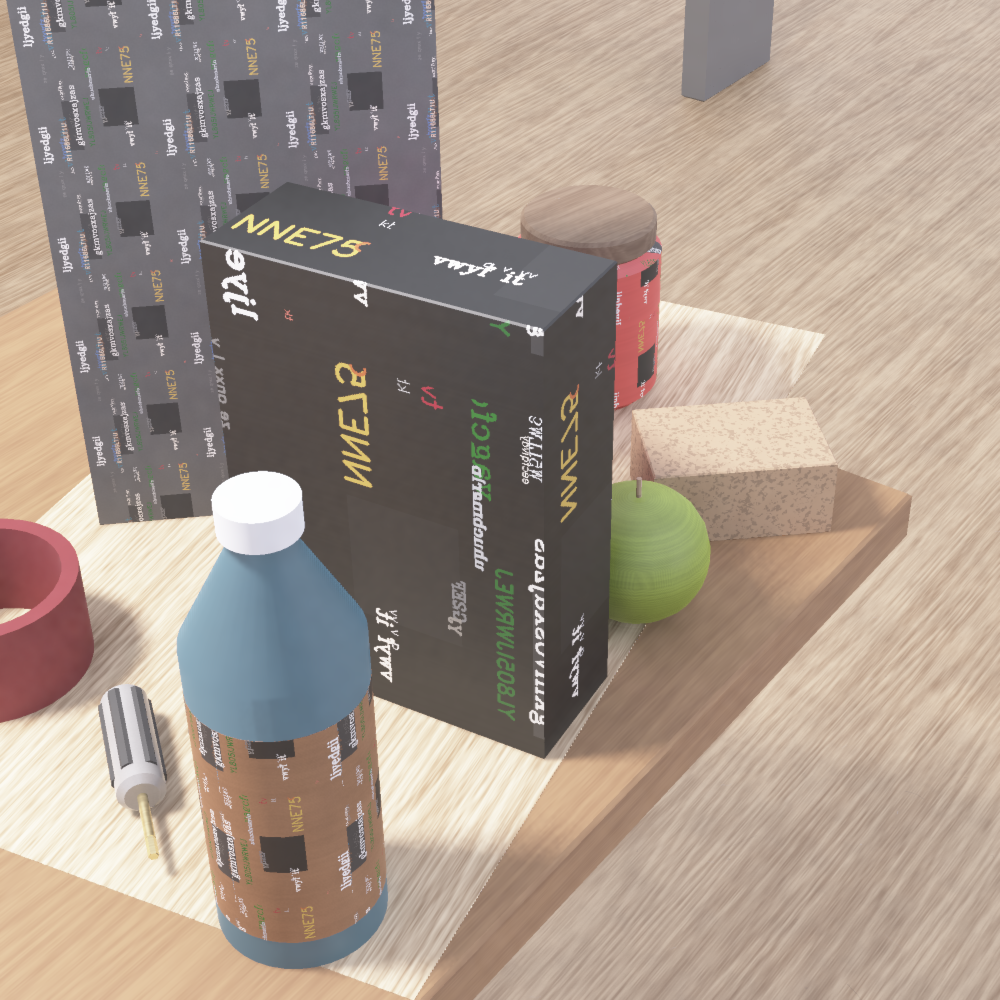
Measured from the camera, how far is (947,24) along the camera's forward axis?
3368 millimetres

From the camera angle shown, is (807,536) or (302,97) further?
(807,536)

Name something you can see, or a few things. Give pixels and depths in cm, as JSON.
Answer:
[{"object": "box", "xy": [433, 441], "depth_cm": 71.4}]

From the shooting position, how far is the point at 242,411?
2.493 ft

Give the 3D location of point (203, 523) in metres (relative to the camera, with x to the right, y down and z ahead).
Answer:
(-0.153, 0.012, 0.928)

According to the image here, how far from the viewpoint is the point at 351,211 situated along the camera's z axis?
2.423 feet

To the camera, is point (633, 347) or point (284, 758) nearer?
point (284, 758)

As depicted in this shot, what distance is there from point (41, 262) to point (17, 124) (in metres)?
0.522

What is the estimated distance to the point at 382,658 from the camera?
0.799 metres

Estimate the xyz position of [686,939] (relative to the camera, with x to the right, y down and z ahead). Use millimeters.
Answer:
(164, 387, 1587)

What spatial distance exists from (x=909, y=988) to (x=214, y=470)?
90.6cm

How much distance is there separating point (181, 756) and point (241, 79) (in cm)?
30.0

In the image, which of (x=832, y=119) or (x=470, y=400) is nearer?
(x=470, y=400)

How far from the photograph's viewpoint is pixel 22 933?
707 millimetres

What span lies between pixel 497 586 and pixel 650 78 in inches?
101.37

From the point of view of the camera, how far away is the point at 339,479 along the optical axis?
0.752m

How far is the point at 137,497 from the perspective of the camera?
92.0 centimetres

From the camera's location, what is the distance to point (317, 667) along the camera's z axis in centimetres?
61.4
